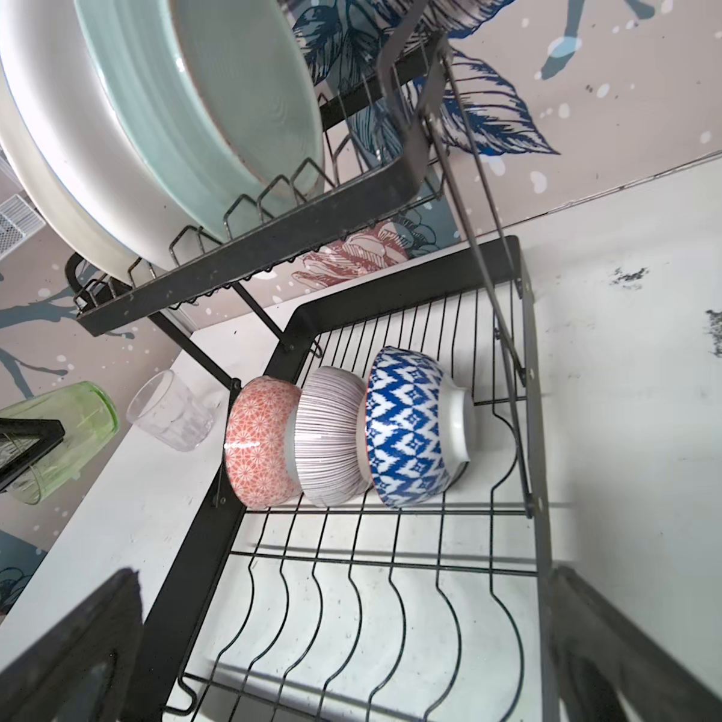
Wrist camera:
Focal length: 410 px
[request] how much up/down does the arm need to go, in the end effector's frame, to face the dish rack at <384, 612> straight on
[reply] Down 0.199 m
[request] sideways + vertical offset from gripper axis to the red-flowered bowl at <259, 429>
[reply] Left 0.067 m; down 0.116 m
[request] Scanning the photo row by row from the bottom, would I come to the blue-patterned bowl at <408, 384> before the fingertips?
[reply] No
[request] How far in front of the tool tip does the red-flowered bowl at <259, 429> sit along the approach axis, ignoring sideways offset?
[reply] 0.214 m
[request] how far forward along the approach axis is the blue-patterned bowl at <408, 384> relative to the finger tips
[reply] 0.172 m
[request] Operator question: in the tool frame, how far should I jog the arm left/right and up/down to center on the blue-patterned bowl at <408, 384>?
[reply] Right 0.046 m; down 0.052 m
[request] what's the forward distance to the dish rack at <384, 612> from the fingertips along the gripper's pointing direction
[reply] 0.120 m
